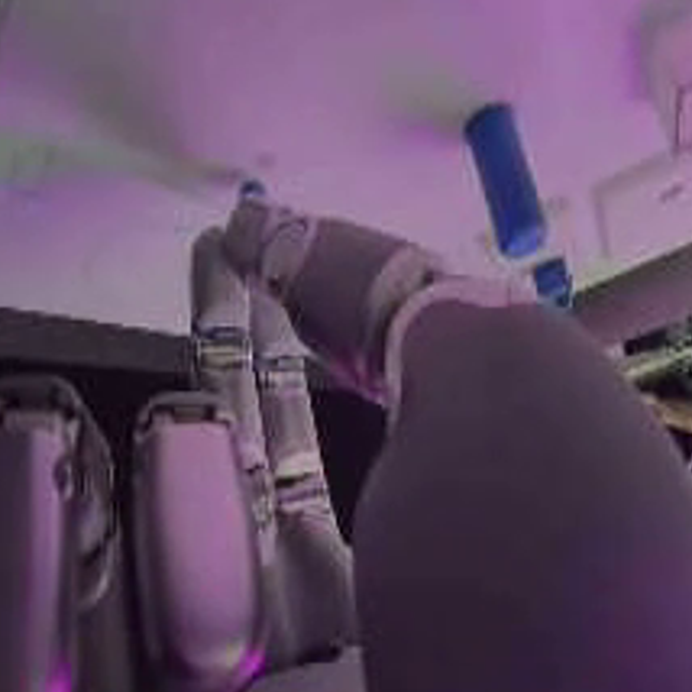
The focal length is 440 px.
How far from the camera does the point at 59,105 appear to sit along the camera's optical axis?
0.10 m

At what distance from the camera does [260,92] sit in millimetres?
124

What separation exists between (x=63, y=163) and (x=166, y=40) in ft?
0.17

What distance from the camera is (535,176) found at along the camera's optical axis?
183mm

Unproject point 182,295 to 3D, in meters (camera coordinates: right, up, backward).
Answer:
(-0.083, 0.021, -0.214)

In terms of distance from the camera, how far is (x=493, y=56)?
12.5 centimetres

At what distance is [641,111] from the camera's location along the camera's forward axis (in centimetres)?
15.0

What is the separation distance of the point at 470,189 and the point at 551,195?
0.05m

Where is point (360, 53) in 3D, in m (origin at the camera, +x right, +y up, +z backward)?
(0.004, 0.069, -0.118)

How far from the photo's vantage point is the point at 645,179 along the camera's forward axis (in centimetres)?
18.8

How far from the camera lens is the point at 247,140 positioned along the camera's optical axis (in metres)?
0.14

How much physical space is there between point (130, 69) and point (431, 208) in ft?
0.44

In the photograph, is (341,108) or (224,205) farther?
(224,205)

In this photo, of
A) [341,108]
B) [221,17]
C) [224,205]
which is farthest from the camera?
[224,205]

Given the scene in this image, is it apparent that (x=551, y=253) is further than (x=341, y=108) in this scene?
Yes

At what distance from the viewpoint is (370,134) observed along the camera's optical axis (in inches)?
5.84

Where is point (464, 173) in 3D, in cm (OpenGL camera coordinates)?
(4.9, 5.9, -17.6)

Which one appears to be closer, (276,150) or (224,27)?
(224,27)

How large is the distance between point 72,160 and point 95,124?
16mm

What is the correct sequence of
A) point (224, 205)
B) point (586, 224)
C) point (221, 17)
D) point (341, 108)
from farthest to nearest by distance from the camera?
point (586, 224)
point (224, 205)
point (341, 108)
point (221, 17)

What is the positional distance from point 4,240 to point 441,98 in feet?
0.55

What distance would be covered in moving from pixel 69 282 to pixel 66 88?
0.311ft

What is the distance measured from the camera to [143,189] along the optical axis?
0.475ft
